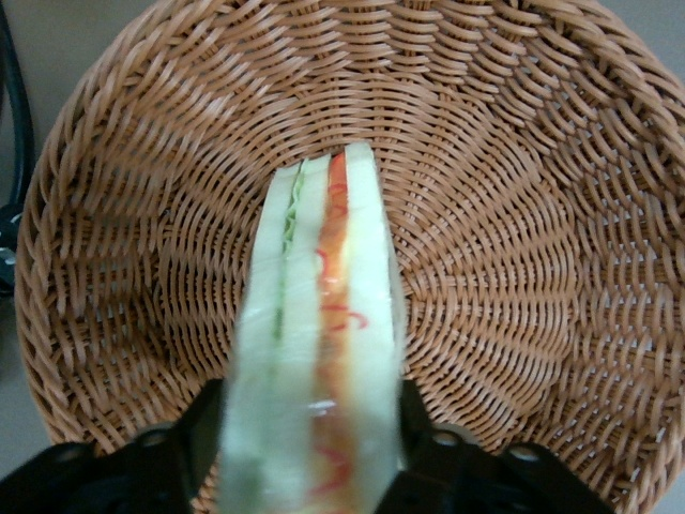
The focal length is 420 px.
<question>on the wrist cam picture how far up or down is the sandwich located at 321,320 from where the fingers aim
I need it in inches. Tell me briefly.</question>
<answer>Shift 1.4 inches up to line up.</answer>
